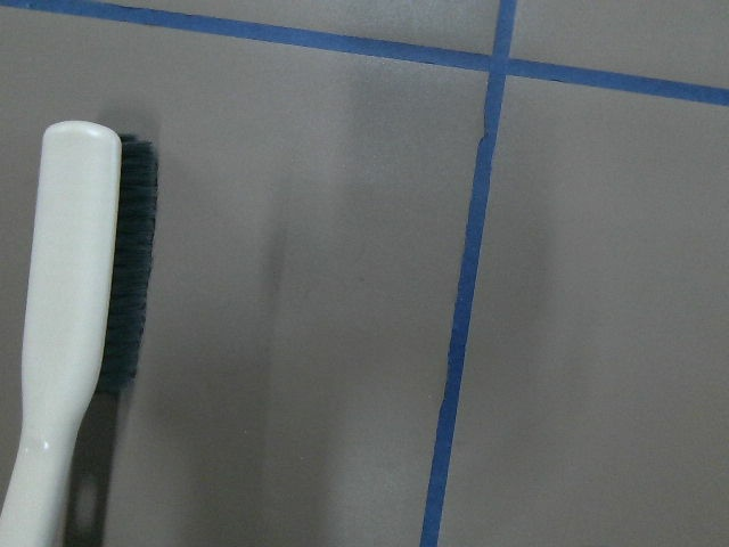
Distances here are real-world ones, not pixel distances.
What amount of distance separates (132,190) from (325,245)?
0.12 m

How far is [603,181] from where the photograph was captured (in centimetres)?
31.4

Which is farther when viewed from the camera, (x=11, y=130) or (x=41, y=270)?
(x=11, y=130)

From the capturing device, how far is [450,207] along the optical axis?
0.32 metres

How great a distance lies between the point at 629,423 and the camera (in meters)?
0.31

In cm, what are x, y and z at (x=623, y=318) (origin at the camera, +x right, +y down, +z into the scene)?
(15.3, 2.8, 31.2)

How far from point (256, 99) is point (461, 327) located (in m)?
0.18

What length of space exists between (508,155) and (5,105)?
1.011 feet

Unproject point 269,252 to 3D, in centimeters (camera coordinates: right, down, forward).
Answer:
(-5.8, -1.2, 31.7)

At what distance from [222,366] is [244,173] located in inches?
4.59

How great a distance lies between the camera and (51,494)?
28.5 centimetres

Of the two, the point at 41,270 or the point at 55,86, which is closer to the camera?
the point at 41,270

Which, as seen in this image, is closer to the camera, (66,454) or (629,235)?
(66,454)

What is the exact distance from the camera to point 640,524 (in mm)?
309

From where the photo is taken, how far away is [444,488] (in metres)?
0.31

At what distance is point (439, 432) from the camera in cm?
31.3

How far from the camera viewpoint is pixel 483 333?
31.3 centimetres

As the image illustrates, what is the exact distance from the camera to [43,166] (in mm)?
286

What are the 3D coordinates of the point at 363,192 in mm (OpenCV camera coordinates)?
(-1, -48, 316)

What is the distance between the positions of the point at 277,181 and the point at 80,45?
148 millimetres

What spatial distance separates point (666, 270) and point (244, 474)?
0.28 meters
